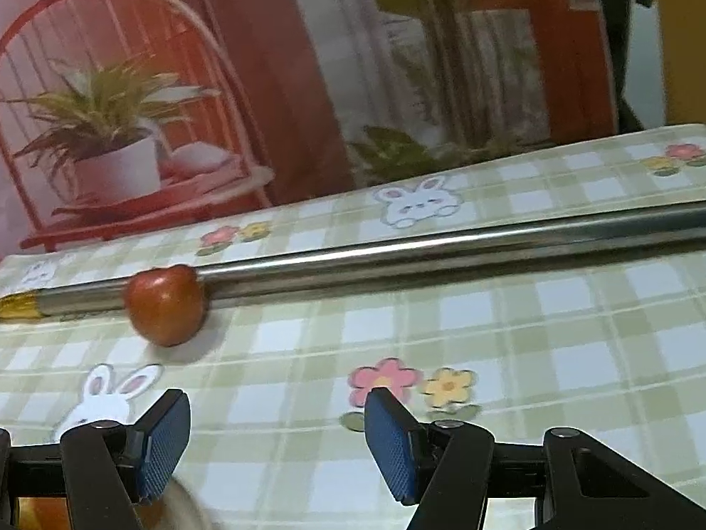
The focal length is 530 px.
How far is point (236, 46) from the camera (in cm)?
64.6
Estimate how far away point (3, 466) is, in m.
0.07
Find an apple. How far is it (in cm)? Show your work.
Position in the image: (164, 299)
Opposite edges: (159, 268), (173, 345)
Span in the image = sqrt((173 - 159)^2 + (345 - 268)^2) = 78 px
True span: about 5.8 cm
Depth = focal length * true span / span in the image = 530 * 5.8 / 78 = 39.4 cm
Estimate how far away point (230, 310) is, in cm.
42.2
